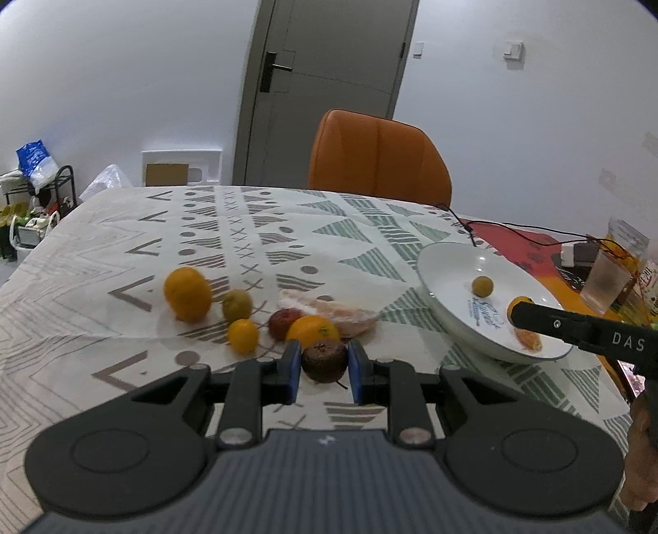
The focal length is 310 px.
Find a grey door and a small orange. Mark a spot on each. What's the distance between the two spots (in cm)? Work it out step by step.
Grey door: at (329, 82), depth ≈ 142.1 cm
Small orange: at (243, 337), depth ≈ 20.5 cm
Gap across the image ≈ 108.3 cm
Depth gap = 142.1 − 20.5 = 121.6 cm
Straight-line distance = √(gap across the image² + depth gap²) = √(108.3² + 121.6²) = 162.8 cm
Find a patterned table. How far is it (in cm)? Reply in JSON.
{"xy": [123, 263], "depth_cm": 26.0}
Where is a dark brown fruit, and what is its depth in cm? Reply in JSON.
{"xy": [324, 362], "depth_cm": 12.7}
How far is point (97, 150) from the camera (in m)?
1.21
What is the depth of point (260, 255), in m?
0.31
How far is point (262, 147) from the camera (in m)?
1.53
